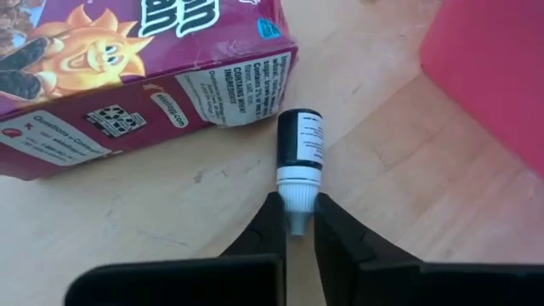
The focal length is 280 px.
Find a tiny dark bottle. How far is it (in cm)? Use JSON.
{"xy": [299, 149], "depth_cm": 10.8}
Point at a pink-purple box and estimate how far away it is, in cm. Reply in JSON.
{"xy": [127, 76], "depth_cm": 8.3}
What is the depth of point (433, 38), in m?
0.125
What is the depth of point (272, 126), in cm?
13.2
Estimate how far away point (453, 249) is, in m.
0.114
